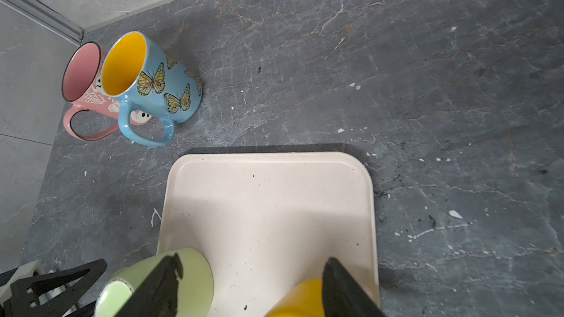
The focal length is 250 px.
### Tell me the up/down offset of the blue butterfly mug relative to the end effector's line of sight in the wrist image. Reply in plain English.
0.003 meters up in the wrist view.

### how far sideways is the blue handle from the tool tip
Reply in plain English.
That's 0.145 meters to the left.

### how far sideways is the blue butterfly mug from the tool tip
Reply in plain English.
0.120 meters to the left to line up with the blue butterfly mug.

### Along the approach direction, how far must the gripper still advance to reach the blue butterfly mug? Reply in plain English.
0.229 meters ahead.

